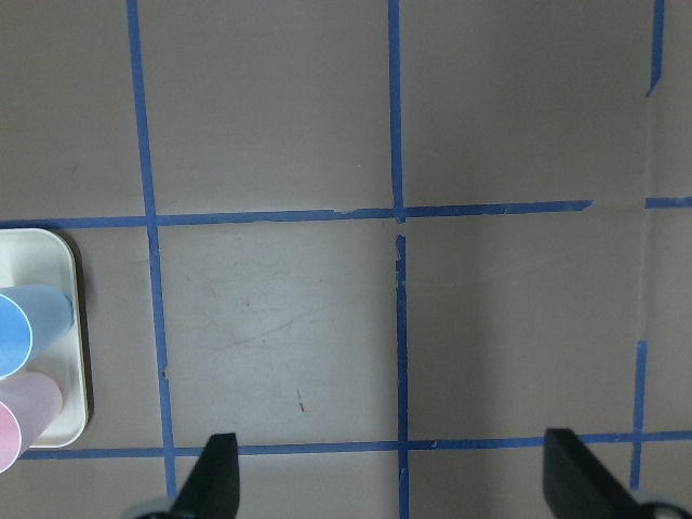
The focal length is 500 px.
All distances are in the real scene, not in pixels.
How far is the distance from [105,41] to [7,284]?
25.6cm

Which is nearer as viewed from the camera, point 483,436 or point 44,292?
point 44,292

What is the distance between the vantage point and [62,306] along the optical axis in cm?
47.9

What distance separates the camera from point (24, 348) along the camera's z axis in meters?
0.44

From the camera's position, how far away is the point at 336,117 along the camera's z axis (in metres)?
0.47

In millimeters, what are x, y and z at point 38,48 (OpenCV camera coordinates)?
(-290, -199, 465)

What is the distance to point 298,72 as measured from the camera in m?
0.47

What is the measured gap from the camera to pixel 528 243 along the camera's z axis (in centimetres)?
49.0

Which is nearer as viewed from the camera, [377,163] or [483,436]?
[377,163]

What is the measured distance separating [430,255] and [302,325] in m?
0.15

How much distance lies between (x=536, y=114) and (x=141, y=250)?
1.320 ft

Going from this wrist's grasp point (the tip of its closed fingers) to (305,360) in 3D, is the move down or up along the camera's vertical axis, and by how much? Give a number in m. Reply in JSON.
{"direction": "down", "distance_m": 0.043}

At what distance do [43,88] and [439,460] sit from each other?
533 mm

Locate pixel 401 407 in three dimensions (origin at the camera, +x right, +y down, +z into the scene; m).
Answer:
(0.054, 0.149, 0.513)

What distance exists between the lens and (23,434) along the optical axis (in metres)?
0.44

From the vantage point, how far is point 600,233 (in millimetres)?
488

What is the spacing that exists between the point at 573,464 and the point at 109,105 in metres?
0.49

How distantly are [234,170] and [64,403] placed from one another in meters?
0.29

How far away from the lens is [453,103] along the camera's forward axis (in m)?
0.47

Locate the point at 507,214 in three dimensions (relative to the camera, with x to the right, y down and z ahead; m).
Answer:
(0.154, -0.046, 0.486)

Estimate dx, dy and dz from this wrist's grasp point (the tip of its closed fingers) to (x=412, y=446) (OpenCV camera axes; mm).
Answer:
(53, 133, 358)

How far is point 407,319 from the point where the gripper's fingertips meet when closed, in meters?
0.34

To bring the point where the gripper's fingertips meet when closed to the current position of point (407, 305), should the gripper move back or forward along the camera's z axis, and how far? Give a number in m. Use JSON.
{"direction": "forward", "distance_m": 0.338}

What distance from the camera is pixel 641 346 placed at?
0.50 m
